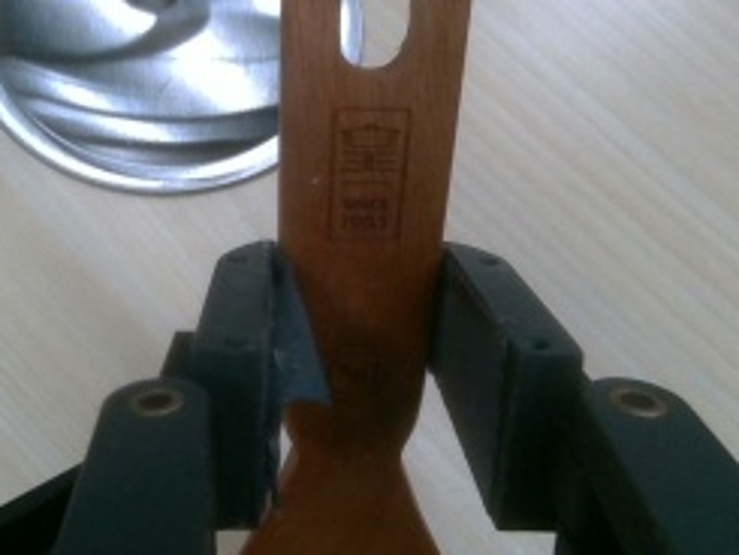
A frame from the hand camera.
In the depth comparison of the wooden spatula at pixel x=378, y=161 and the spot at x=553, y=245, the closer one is the wooden spatula at pixel x=378, y=161.
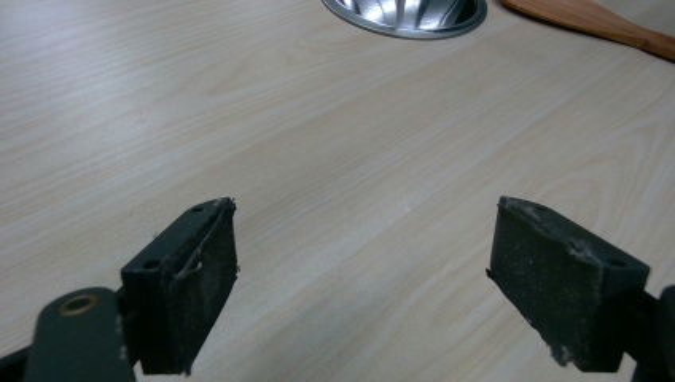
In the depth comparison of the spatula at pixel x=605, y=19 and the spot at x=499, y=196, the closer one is the spot at x=499, y=196.
